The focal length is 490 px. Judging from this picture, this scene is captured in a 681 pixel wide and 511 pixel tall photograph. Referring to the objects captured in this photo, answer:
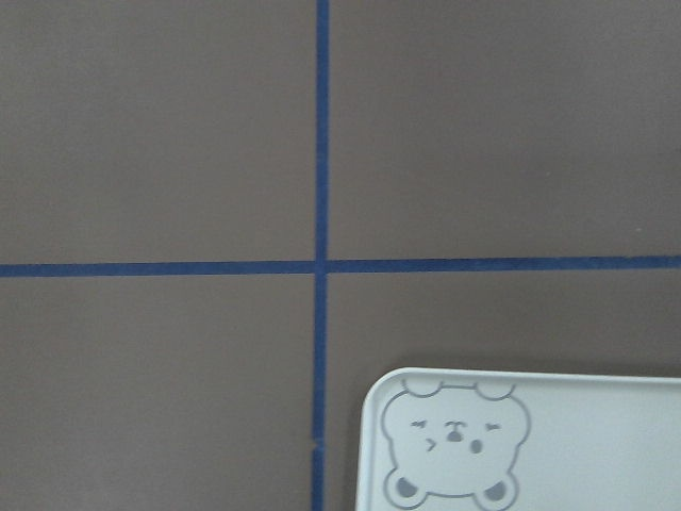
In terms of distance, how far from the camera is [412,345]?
0.384 metres

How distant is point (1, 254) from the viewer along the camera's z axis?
39.1 cm

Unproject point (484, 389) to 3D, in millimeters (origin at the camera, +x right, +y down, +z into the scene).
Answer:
(110, 100, 380)

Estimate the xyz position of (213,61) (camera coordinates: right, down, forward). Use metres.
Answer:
(-0.100, -0.154, 0.388)

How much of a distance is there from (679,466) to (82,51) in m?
0.566

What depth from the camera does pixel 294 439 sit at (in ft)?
1.265

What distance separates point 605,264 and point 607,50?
16.5 centimetres

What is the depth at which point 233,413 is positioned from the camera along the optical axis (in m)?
0.387

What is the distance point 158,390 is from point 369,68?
301 millimetres

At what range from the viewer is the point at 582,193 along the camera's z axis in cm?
38.1

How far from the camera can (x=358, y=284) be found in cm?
38.5

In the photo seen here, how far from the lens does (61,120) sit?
15.37 inches

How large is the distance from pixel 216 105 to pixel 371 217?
0.150 m

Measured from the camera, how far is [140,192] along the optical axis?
1.276 feet

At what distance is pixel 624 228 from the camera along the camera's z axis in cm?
38.1

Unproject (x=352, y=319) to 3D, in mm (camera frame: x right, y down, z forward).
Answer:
(9, 48, 385)

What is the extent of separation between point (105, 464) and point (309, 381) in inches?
6.83

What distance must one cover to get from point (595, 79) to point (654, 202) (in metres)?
0.106
